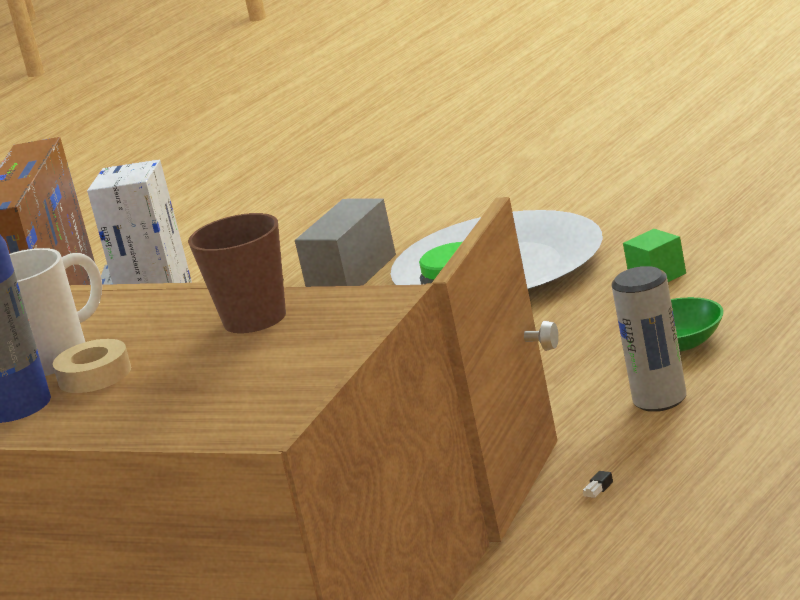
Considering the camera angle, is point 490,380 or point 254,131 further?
point 254,131

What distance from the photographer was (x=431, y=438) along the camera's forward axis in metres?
1.923

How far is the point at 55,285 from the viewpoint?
1906mm

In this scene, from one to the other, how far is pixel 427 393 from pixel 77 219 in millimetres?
690

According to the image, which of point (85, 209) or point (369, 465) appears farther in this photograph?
point (85, 209)

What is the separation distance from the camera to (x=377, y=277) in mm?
2662

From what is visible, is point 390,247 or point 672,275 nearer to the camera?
point 672,275

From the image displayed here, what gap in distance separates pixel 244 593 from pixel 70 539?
15.4 centimetres

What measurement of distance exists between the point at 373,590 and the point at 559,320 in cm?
68.7

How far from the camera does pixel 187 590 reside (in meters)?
1.789

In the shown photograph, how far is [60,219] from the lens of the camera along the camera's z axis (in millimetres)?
2411

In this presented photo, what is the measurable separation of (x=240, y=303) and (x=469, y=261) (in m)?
0.213

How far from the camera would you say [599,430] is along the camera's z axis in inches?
86.26

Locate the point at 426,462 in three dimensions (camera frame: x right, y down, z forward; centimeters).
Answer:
(2.2, 13.6, 191.3)

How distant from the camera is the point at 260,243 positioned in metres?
1.882

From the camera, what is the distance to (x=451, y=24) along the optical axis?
11.663 feet

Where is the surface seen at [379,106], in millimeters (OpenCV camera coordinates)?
(-29, -276, 3250)
